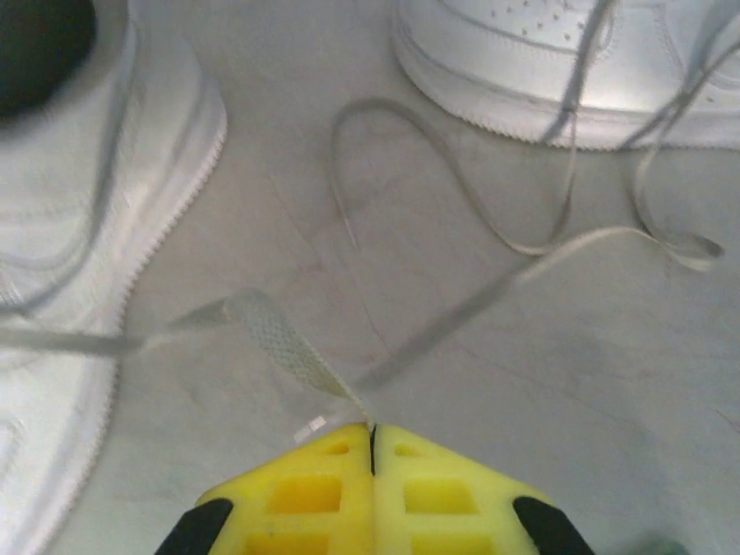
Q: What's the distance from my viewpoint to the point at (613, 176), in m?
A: 0.250 m
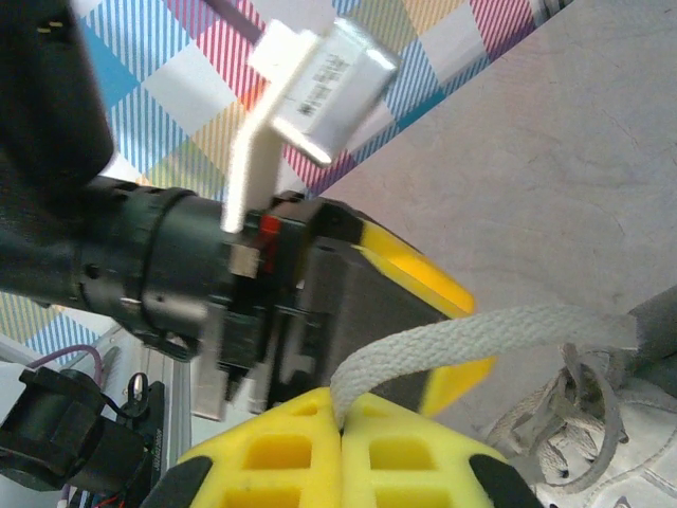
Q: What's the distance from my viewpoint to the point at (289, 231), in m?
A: 0.137 m
